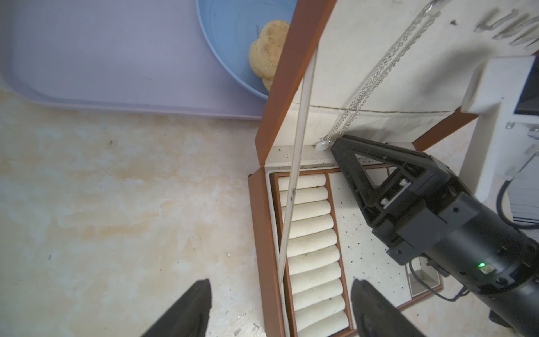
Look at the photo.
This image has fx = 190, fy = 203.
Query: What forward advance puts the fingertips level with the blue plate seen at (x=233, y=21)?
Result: Approx. 23cm.
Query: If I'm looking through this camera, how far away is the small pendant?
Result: Approx. 19cm.
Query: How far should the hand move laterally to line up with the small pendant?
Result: Right 5cm.
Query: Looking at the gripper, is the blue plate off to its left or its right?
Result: Left.
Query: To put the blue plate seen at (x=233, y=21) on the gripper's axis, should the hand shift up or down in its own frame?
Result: Up.
